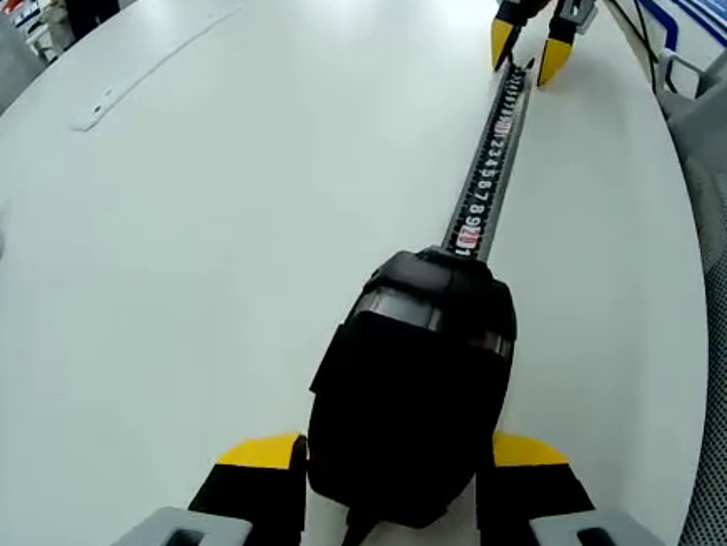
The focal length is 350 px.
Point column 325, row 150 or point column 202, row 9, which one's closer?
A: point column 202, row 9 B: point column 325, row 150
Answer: B
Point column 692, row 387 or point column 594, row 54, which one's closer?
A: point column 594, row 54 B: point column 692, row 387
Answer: B
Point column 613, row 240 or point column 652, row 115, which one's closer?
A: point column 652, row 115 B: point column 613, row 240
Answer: B
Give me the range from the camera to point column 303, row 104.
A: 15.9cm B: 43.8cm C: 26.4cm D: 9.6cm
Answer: C
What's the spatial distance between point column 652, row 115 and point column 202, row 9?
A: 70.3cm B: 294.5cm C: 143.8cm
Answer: A
